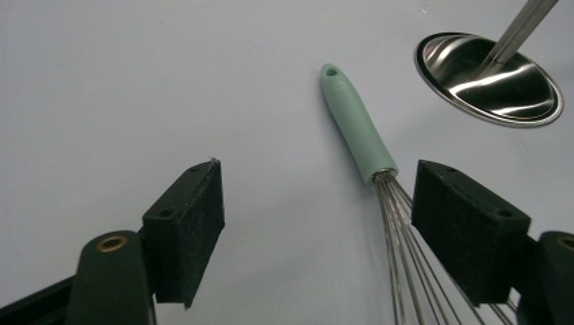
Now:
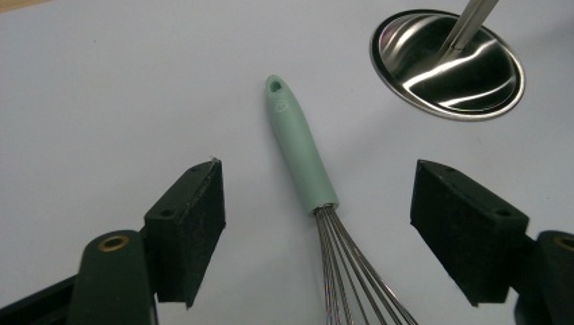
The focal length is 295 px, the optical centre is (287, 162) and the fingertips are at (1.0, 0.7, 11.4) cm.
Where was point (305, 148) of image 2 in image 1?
[361, 120]
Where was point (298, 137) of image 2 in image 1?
[355, 111]
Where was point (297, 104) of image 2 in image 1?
[352, 87]
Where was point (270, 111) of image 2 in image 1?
[325, 91]
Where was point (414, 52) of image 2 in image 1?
[459, 62]
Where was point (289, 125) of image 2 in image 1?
[346, 101]
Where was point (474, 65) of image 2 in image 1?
[517, 79]
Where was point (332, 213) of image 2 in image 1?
[392, 179]
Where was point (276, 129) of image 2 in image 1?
[332, 106]
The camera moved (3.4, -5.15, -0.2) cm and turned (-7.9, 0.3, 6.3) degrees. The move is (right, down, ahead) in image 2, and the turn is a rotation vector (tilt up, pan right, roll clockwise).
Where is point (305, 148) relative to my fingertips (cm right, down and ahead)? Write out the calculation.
Same point in image 1: (361, 120)
Lens distortion: small
Corrected for the turn = (361, 120) rotated by (7.9, -0.3, -6.3) degrees = (354, 69)
Parallax in y = 69 - 148 = -79 px
Pixels from centre = 69 - 162 = -93 px
Depth = (focal length * move down - pixels from centre * move ahead) / parallax = (295 * (-5.15) - (-93) * (-0.2)) / (-79) = (-1519.25 - 18.6) / (-79) = -1537.85 / (-79) = 19.5 cm
Right of the camera = (x - centre x) * depth / focal length = (305 - 287) * 19.5 / 295 = 1.2 cm
Down from the camera = (y - centre y) * depth / focal length = (148 - 162) * 19.5 / 295 = -0.9 cm
From the fingertips = (right, down, depth) - fingertips = (1.2, -0.9, 19.5) - (1.0, 0.7, 11.4) = (0.2, -1.6, 8.1) cm
Between the fingers? no
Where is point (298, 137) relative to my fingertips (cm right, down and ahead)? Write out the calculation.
Same point in image 1: (355, 111)
Lens distortion: small
Corrected for the turn = (355, 111) rotated by (7.9, -0.3, -6.3) degrees = (347, 61)
Parallax in y = 61 - 137 = -76 px
Pixels from centre = 61 - 162 = -101 px
Depth = (focal length * move down - pixels from centre * move ahead) / parallax = (295 * (-5.15) - (-101) * (-0.2)) / (-76) = (-1519.25 - 20.2) / (-76) = -1539.45 / (-76) = 20.3 cm
Right of the camera = (x - centre x) * depth / focal length = (298 - 287) * 20.3 / 295 = 0.8 cm
Down from the camera = (y - centre y) * depth / focal length = (137 - 162) * 20.3 / 295 = -1.7 cm
From the fingertips = (right, down, depth) - fingertips = (0.8, -1.7, 20.3) - (1.0, 0.7, 11.4) = (-0.2, -2.4, 8.9) cm
Between the fingers? no
